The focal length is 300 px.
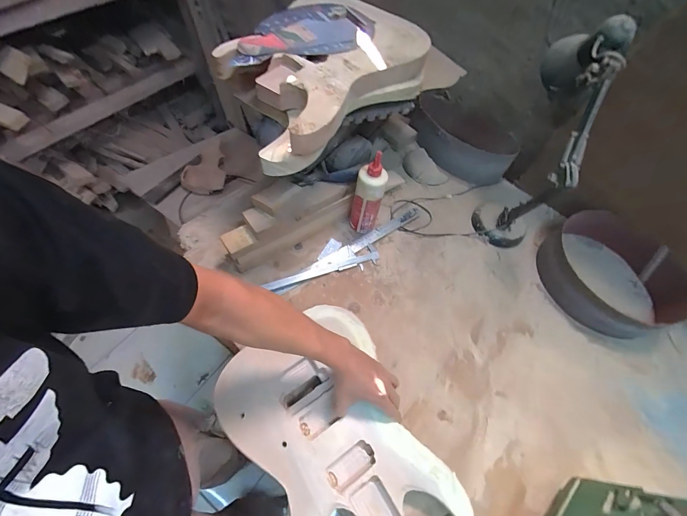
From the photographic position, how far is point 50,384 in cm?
22.1

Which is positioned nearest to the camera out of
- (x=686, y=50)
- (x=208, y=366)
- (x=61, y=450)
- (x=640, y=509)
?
(x=61, y=450)

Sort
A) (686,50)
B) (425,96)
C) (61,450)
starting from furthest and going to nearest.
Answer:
1. (425,96)
2. (686,50)
3. (61,450)

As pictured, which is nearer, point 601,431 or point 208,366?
point 601,431

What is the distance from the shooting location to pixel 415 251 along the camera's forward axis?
786 mm

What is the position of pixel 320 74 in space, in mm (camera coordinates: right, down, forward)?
(-39, -304, 506)

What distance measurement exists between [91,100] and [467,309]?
155.1cm

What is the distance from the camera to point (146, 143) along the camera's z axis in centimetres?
133.8

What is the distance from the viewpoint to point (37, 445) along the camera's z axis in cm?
22.0

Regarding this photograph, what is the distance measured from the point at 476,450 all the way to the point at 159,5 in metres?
1.651

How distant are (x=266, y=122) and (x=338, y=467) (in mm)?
647

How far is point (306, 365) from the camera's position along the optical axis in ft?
1.873

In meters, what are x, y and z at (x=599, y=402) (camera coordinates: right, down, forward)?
(0.525, 0.297, 0.625)

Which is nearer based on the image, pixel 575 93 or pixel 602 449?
pixel 602 449

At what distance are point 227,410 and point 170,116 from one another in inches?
59.53

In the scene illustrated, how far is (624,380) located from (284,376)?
71.6 centimetres

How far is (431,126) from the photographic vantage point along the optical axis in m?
0.899

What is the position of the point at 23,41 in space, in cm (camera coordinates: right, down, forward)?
(-99.5, -67.1, 94.5)

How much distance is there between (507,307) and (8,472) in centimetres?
80.5

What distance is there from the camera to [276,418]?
530 mm

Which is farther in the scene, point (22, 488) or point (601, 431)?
point (601, 431)

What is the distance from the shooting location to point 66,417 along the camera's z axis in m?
0.244

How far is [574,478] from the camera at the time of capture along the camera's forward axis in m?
0.544
